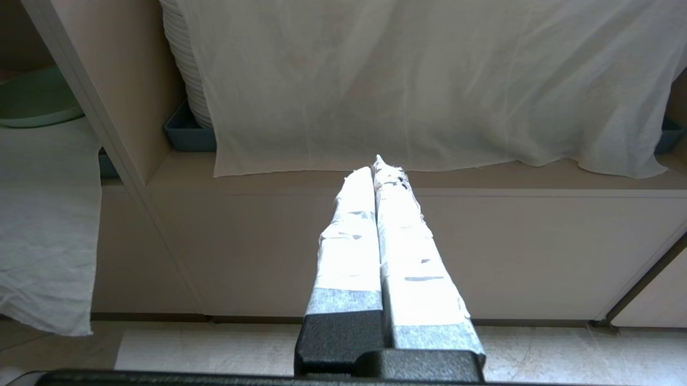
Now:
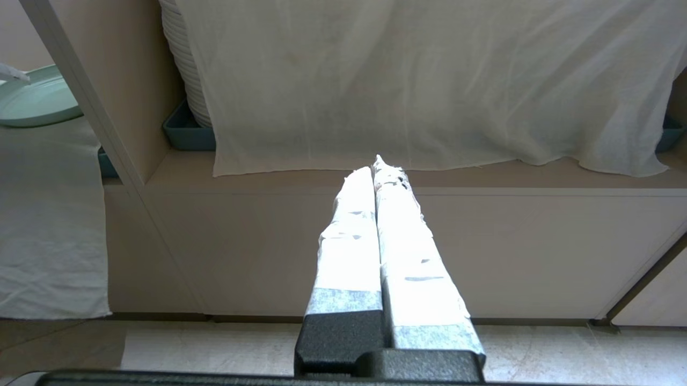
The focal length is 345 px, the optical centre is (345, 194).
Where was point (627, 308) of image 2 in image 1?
[627, 309]
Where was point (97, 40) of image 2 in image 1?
[99, 41]
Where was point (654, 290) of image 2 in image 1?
[653, 291]
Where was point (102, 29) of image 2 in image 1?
[103, 30]
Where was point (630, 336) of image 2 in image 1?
[629, 337]
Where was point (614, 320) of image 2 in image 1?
[613, 322]
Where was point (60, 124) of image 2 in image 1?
[61, 124]
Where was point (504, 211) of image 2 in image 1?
[504, 212]
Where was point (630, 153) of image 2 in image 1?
[630, 154]
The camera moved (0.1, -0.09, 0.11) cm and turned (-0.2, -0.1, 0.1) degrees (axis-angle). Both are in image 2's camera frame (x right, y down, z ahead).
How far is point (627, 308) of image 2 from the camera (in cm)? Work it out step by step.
In image 1: (627, 309)
Lens distortion: small
Without the rotation = (627, 309) rotated by (0.2, 0.1, -0.1) degrees = (628, 307)
Parallax in x = 628 − 627 = 1 px, too small to triangulate
Depth by eye ≈ 64.5 cm
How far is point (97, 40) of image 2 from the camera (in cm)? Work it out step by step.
In image 1: (99, 41)
Lens distortion: small
Without the rotation = (99, 41) rotated by (0.2, 0.1, -0.1) degrees = (99, 40)
Parallax in x = 99 − 97 = 2 px, too small to triangulate
Depth by eye ≈ 38.1 cm
